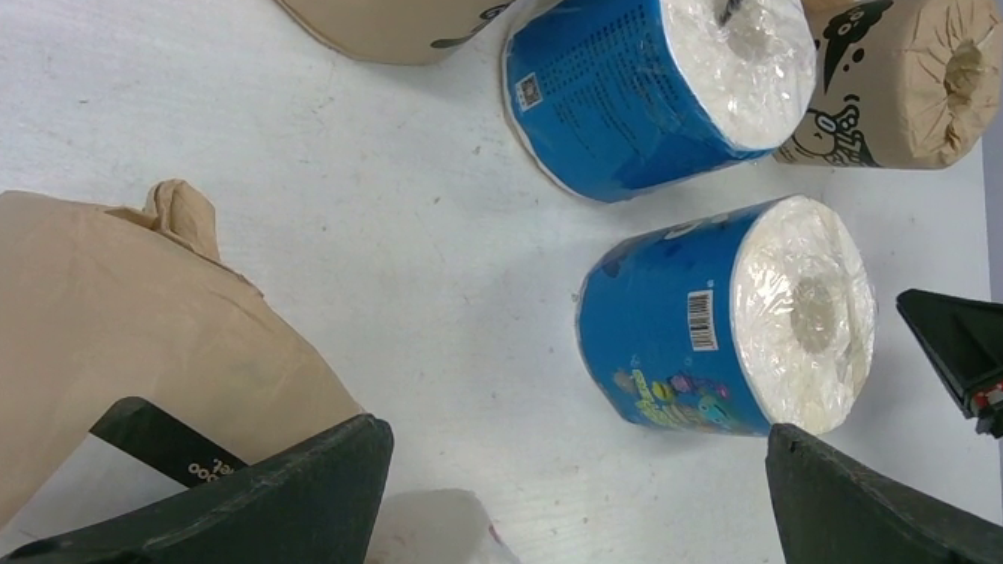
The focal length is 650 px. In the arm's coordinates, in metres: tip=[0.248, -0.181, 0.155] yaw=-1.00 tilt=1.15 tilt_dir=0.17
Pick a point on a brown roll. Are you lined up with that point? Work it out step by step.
Brown roll: at (911, 48)
Spot straight below the gripper: (349, 429)
Offset right in the picture: about 0.240 m
Offset up in the picture: about 0.202 m
Picture right, in the arm's axes = (cos(yaw), sin(yaw)) = (cos(-1.00), sin(-1.00)) = (0.540, -0.841)
Picture up, in the arm's axes = (-sin(yaw), cos(yaw)) = (0.841, 0.540)
Move = offset right * picture right + offset up * picture up = 0.240 * (0.540, -0.841) + 0.202 * (0.841, 0.540) = (0.299, -0.093) m
Goal = tip + move = (0.248, -0.181) + (0.299, -0.093) = (0.547, -0.274) m
Length of the move = sqrt(0.299^2 + (-0.093)^2) = 0.313 m
Lined up (within 0.02 m)? 0.313 >= 0.02, so no
